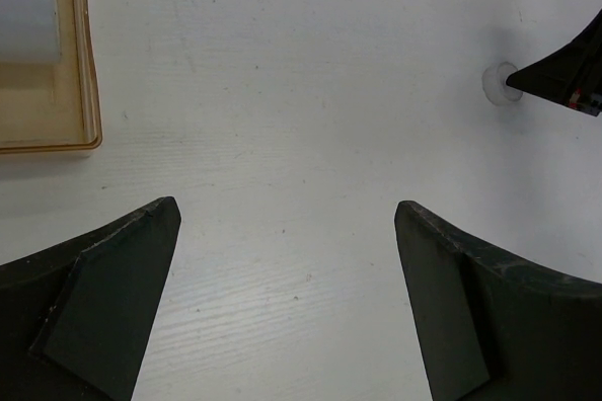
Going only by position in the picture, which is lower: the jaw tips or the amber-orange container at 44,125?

the jaw tips

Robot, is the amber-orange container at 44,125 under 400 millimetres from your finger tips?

yes

